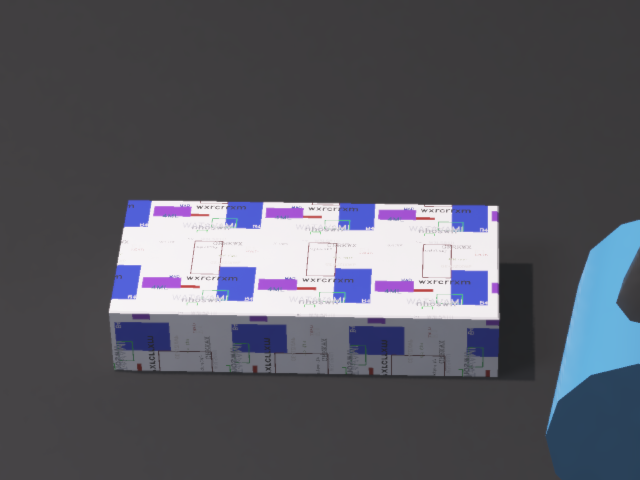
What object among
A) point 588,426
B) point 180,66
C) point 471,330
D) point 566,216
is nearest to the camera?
point 588,426

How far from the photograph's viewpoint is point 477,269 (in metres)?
1.212

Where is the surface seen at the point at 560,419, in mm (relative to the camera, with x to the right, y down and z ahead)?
(88, 65, 948)

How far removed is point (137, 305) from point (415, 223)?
0.142 metres

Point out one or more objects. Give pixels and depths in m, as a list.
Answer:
- box [307, 288]: 1.203 m

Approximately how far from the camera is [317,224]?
4.071ft

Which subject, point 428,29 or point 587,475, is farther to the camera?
point 428,29

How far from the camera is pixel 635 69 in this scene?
55.14 inches

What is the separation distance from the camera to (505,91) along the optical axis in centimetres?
138.7

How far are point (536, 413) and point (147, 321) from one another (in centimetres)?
18.3

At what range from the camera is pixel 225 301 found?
1.197 m

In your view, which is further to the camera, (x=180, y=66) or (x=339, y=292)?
(x=180, y=66)

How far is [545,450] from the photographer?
1.168 m

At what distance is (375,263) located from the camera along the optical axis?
47.91 inches

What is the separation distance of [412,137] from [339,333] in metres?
0.192

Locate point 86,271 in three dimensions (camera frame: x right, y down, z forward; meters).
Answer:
(-0.114, 0.015, 1.274)

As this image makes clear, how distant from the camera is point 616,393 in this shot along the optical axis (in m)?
0.934

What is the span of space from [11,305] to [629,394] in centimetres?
41.4
